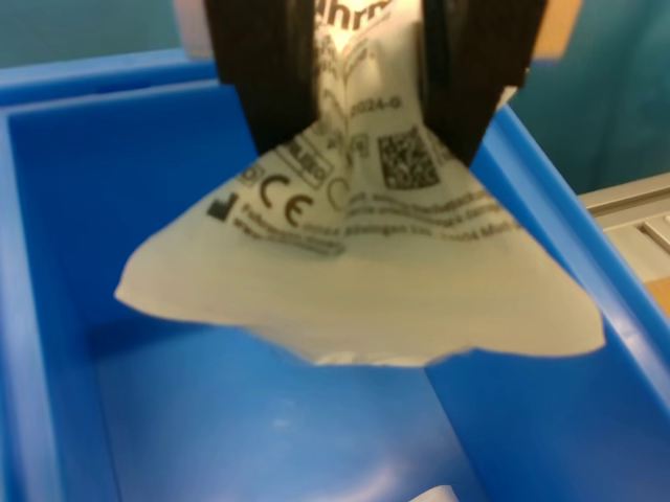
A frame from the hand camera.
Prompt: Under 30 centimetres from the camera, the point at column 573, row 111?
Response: No

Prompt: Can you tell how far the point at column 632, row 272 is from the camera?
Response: Around 16.3 centimetres

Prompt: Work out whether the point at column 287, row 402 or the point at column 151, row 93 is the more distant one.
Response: The point at column 287, row 402

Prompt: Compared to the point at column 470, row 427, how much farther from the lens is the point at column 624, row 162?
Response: Around 32.2 centimetres

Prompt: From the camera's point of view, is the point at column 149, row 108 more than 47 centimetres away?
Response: No

